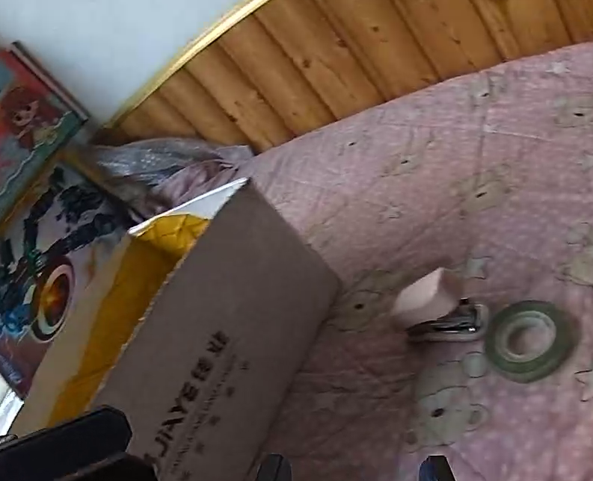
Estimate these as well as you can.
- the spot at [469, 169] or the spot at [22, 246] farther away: the spot at [22, 246]
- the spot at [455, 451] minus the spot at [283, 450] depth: -3.1 in
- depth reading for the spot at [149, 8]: 25.3 in
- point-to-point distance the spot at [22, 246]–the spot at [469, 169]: 34.8 in
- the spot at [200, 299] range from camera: 11.3 in
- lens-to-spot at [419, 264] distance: 13.1 in
